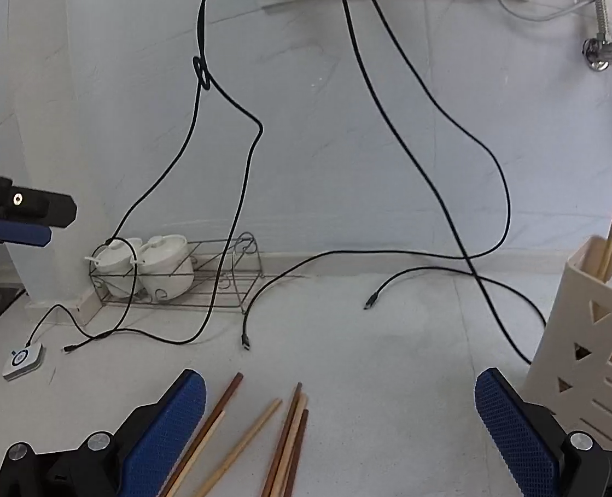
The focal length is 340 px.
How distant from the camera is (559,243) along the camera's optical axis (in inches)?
15.81

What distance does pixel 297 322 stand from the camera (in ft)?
1.384

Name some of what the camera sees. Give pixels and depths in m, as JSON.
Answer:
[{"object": "holder", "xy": [610, 371], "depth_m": 0.139}]

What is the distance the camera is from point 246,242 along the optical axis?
0.522m

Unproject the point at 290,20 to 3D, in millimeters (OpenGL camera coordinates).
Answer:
(-28, 291, -356)

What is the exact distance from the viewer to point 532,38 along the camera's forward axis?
286 mm

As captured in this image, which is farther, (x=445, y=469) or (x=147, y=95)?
(x=147, y=95)

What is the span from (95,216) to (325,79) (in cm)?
47.1

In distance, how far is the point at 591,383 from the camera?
0.502 ft

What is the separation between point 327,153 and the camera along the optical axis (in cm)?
43.5

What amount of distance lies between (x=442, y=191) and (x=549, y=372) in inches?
11.27

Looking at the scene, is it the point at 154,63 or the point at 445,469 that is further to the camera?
the point at 154,63

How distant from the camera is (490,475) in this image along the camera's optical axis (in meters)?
0.195

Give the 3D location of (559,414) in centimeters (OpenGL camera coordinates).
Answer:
(19.6, -12.6, -18.1)

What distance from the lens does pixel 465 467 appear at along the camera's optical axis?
20.9 cm

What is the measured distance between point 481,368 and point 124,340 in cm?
47.7

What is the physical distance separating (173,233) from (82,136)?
0.872 ft

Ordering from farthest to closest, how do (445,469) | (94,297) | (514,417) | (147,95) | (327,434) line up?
(94,297) > (147,95) > (327,434) > (445,469) > (514,417)
